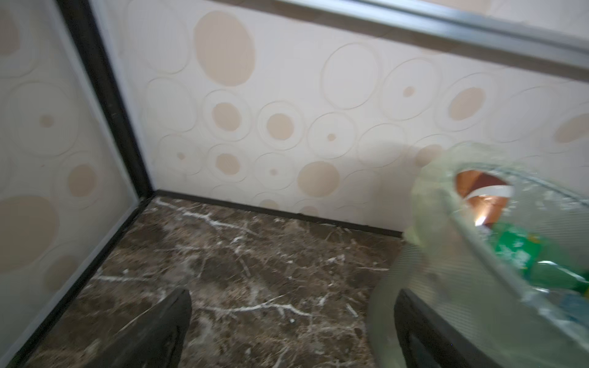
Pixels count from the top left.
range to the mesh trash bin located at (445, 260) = 0.205m
